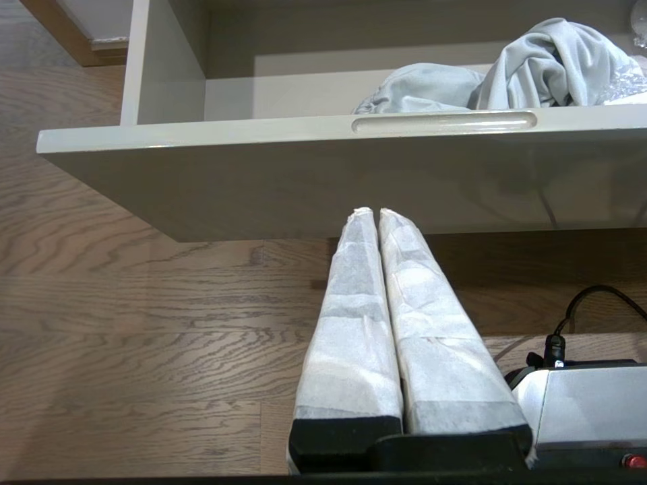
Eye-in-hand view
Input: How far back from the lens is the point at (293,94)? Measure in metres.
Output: Approx. 0.547 metres
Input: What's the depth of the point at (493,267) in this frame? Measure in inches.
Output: Approx. 34.1 inches
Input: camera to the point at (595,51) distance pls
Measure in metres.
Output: Approx. 0.448 metres
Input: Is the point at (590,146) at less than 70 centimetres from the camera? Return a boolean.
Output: True
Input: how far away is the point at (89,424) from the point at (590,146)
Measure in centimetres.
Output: Approx. 93.6 centimetres
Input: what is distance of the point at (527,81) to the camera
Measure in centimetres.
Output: Approx. 43.1 centimetres
